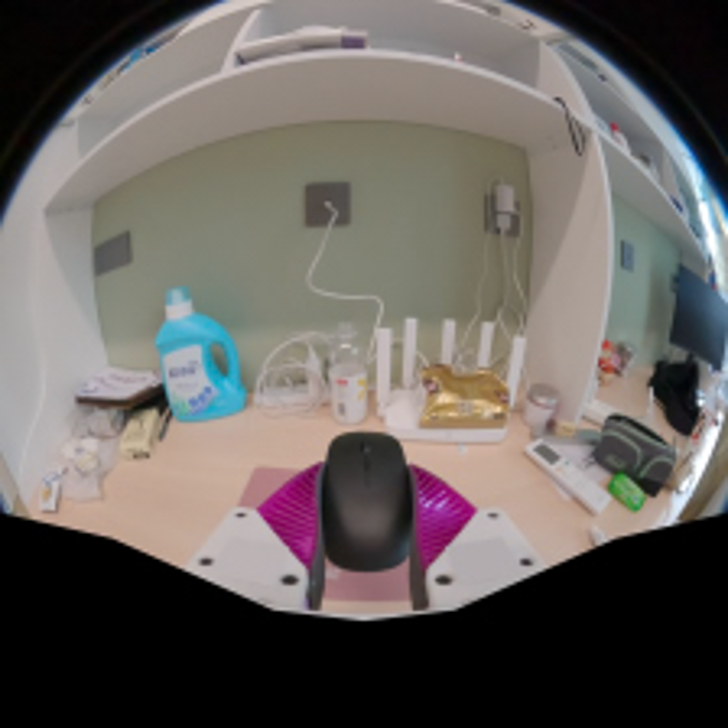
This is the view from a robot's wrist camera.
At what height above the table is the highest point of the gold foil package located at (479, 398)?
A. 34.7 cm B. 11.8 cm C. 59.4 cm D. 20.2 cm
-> B
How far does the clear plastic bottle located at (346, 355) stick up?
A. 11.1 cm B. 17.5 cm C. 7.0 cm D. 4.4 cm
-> B
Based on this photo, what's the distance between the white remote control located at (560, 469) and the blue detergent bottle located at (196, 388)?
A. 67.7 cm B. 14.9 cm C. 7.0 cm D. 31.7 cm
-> A
